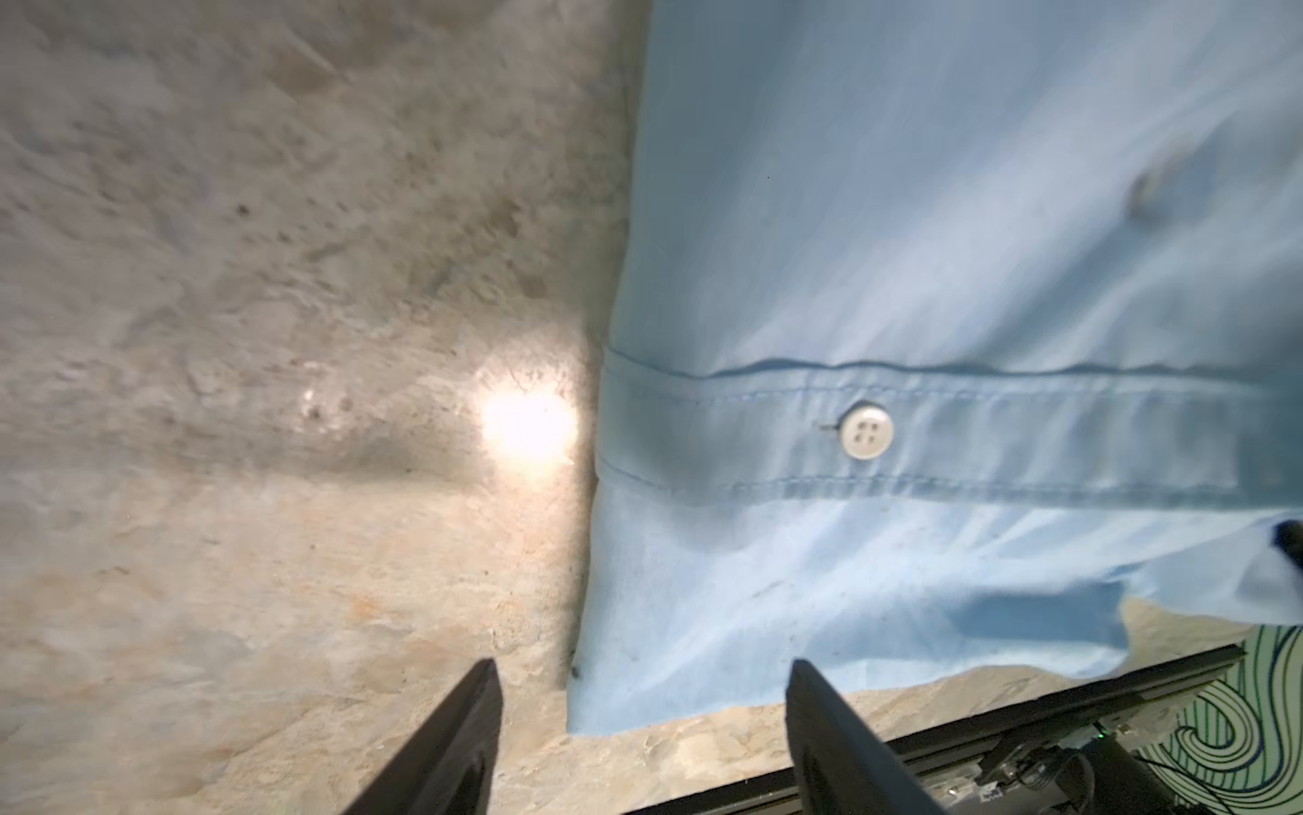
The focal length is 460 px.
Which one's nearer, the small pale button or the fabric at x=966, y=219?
the fabric
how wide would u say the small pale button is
roughly 1.2 cm
